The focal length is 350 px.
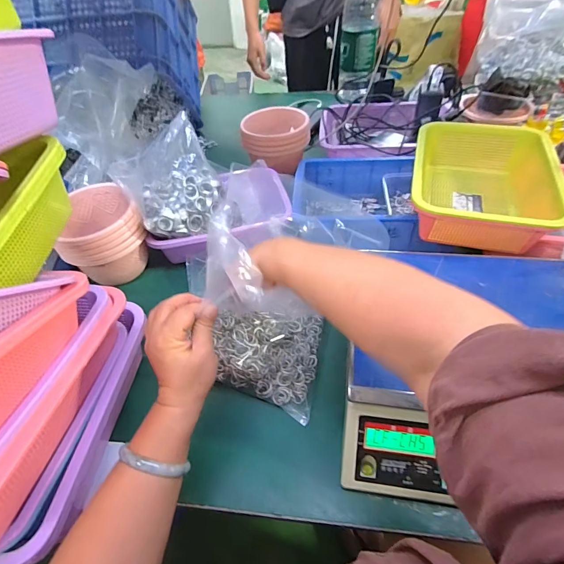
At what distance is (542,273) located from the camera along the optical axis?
45.6 centimetres

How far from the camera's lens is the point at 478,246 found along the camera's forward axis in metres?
0.514

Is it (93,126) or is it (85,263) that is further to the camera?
(93,126)

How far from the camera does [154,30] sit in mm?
708

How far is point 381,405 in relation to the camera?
360 millimetres

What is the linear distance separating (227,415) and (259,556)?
725 mm

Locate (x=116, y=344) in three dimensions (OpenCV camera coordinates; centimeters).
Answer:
(-20.8, 7.9, 42.9)

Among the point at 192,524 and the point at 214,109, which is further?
the point at 214,109

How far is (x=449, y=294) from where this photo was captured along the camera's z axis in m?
0.241

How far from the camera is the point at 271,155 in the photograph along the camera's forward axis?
0.783 metres

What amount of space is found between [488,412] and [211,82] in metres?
2.683

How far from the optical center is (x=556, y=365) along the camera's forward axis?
17.1 centimetres

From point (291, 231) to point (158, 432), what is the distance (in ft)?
1.143

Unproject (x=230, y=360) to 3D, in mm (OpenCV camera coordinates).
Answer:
(-70, 106, 463)

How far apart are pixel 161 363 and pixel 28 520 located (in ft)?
0.592

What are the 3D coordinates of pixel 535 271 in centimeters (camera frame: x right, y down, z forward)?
(31.7, -1.1, 45.8)

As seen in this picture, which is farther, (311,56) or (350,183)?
(311,56)

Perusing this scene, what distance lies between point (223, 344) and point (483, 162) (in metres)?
0.547

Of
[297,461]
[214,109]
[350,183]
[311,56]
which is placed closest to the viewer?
[297,461]

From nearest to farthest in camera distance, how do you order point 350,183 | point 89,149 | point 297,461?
point 297,461 → point 89,149 → point 350,183

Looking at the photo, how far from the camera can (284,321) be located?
0.511m

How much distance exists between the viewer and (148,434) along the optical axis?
1.027ft

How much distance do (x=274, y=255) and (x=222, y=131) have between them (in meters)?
1.163
